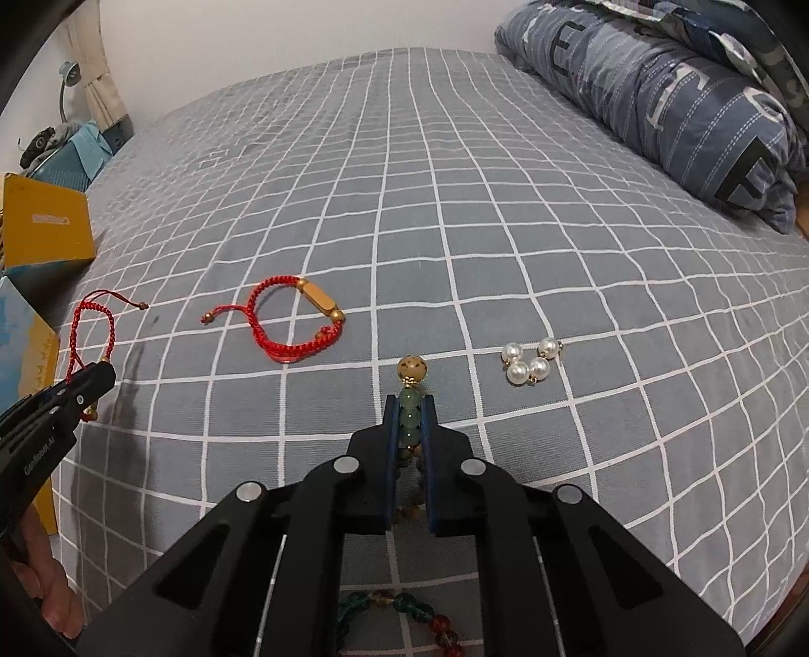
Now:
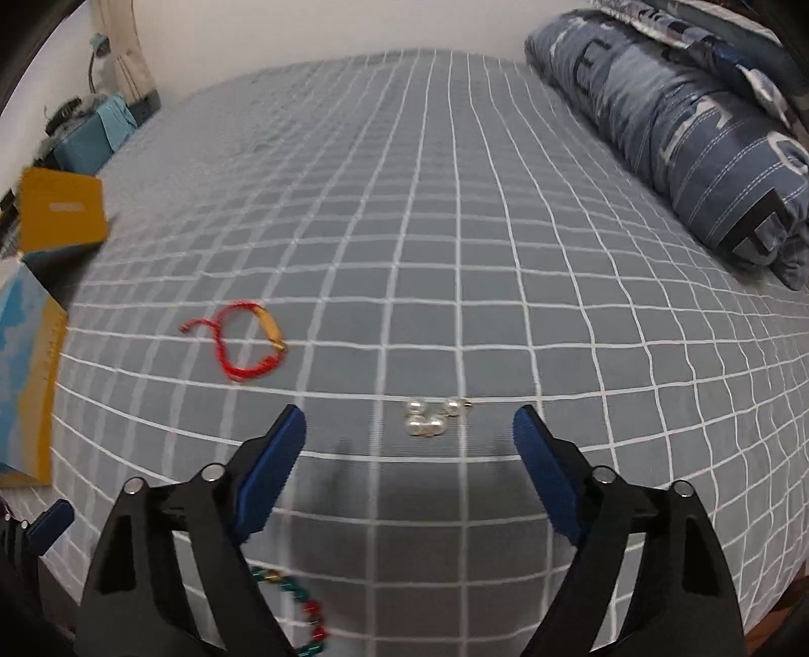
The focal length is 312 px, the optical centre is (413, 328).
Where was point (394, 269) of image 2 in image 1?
[442, 229]
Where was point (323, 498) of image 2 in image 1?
hidden
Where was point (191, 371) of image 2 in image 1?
[224, 364]
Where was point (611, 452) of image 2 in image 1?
[689, 375]
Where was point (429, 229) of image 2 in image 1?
[462, 195]
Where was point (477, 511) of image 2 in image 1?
[599, 453]
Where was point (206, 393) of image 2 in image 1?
[250, 385]
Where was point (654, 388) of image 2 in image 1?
[703, 315]
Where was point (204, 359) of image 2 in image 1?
[240, 346]
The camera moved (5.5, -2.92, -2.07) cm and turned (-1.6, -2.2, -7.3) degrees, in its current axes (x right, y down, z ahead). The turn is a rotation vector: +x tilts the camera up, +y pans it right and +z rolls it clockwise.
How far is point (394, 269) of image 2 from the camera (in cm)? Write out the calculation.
Same point in image 1: (442, 229)
Lens distortion: small
With the camera's turn undone = (442, 229) rotated by (1.6, 2.2, 7.3) degrees = (468, 224)
Parallax in x = 468 - 394 = 74 px
Pixels from centre = 468 - 413 = 55 px
Depth = (focal length * move right - pixels from centre * move ahead) / parallax = (312 * 5.5 - 55 * (-2.07)) / 74 = (1716 - (-113.85)) / 74 = 1829.85 / 74 = 24.7 cm
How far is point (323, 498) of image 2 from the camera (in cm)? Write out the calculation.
Same point in image 1: hidden, so can't triangulate
Estimated depth: about 15.0 cm
